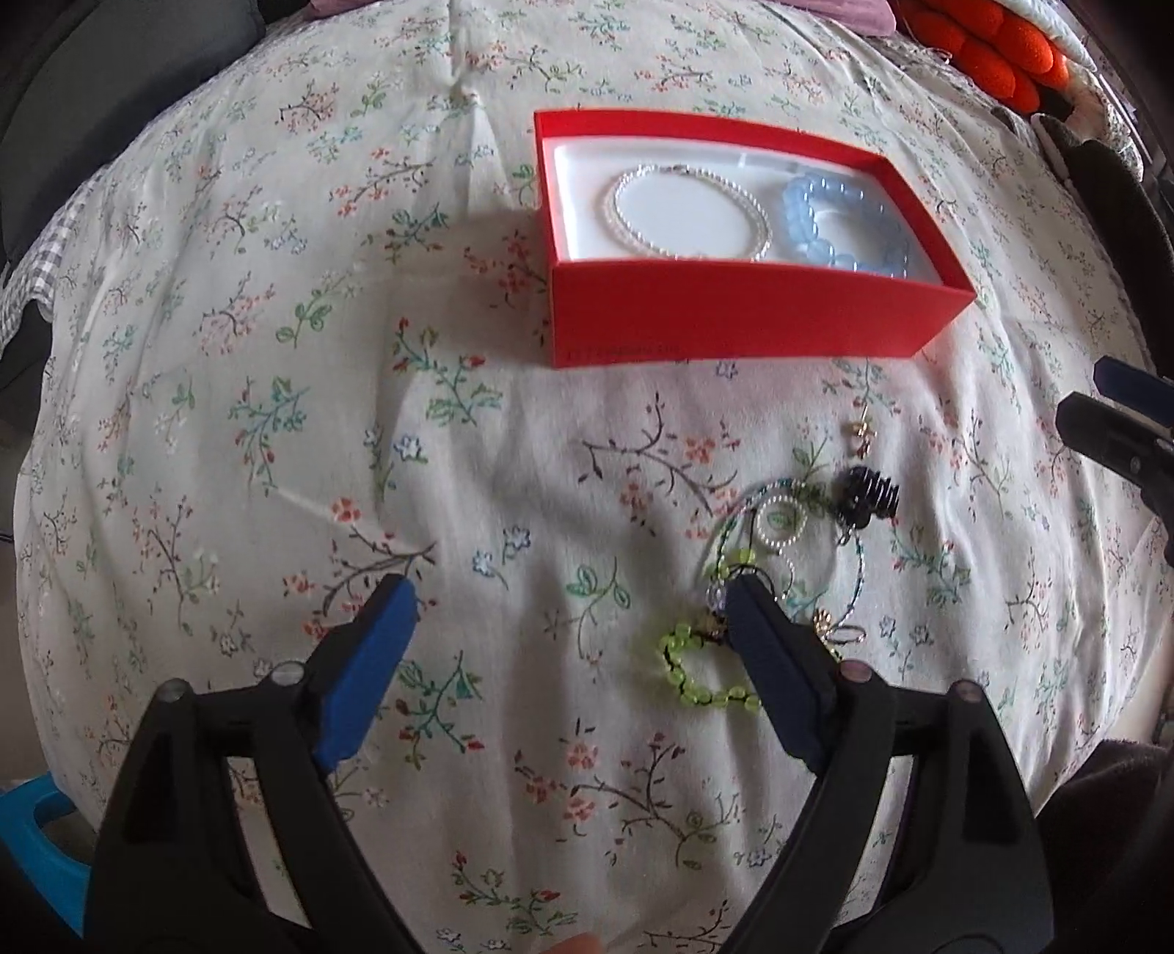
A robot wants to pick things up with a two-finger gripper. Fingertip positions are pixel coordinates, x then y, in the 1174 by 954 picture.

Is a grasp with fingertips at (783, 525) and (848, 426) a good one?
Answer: No

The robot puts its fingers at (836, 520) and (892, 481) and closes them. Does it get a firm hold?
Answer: Yes

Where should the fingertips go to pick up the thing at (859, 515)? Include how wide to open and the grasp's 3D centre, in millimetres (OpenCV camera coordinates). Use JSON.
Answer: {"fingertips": [[822, 440], [903, 549]], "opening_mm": 58, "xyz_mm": [117, 14, 148]}

